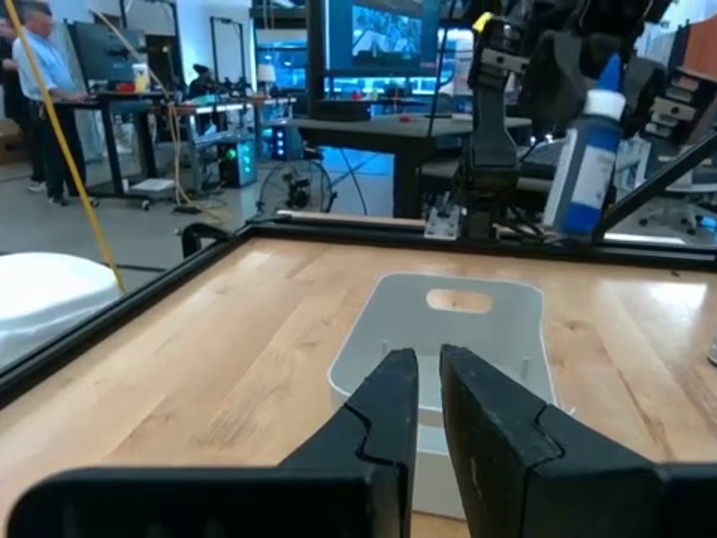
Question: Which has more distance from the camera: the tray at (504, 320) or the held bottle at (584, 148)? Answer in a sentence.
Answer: Of the held bottle at (584, 148) and the tray at (504, 320), the more distant from the viewpoint is the tray.

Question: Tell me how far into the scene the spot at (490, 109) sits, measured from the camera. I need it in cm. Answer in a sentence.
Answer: The spot at (490, 109) appears at a camera distance of 68.7 cm.

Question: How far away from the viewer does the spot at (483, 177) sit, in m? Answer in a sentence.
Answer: In this image, the depth of the spot at (483, 177) is roughly 0.698 m.

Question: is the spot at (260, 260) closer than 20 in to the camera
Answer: No

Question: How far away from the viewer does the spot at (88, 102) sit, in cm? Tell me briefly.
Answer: The spot at (88, 102) is at a depth of 371.5 cm.

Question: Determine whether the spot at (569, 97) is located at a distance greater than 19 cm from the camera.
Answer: Yes

